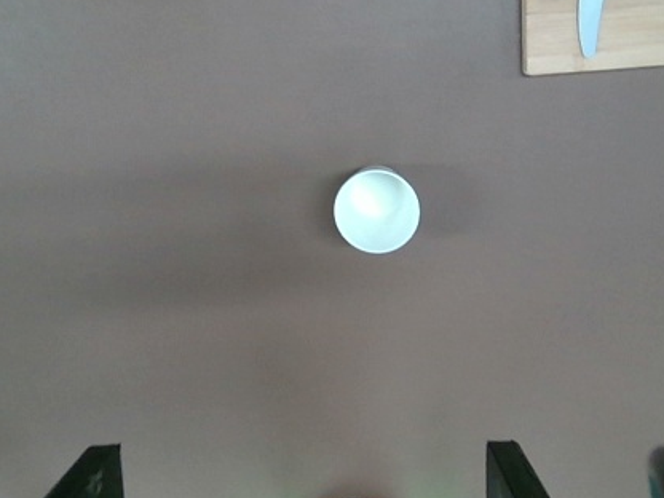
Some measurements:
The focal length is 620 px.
What would you say the width of the white cup located at column 375, row 201 is, in m? Round it. Answer in JSON. Answer: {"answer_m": 0.08}
